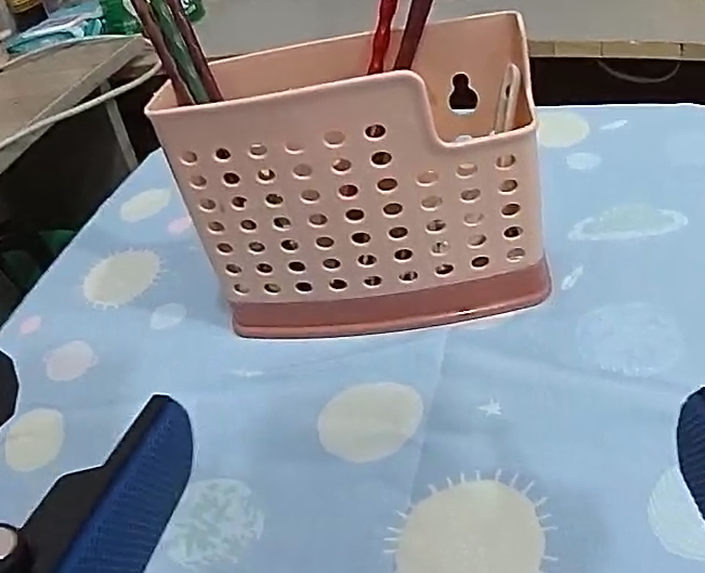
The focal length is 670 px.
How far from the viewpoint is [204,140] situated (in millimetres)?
311

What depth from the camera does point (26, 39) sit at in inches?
30.46

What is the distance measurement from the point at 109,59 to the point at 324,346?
45.7 centimetres

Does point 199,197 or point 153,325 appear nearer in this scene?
point 199,197

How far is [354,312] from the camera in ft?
1.214

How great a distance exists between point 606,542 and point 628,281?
6.29 inches

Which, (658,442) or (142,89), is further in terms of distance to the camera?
(142,89)

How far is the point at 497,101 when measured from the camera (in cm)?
34.2

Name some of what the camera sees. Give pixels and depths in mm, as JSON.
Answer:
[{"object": "pale utensil", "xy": [508, 98], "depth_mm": 330}]

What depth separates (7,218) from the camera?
0.742m

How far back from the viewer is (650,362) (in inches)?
12.08

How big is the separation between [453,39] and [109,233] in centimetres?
32.7

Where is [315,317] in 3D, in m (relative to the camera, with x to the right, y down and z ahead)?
(-0.021, 0.018, 0.377)

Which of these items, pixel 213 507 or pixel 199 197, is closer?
pixel 213 507

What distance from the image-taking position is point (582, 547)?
248mm

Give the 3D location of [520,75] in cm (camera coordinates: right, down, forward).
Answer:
(8.5, -10.8, 32.4)

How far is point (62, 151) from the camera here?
765 millimetres

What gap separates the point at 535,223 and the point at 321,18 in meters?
0.451
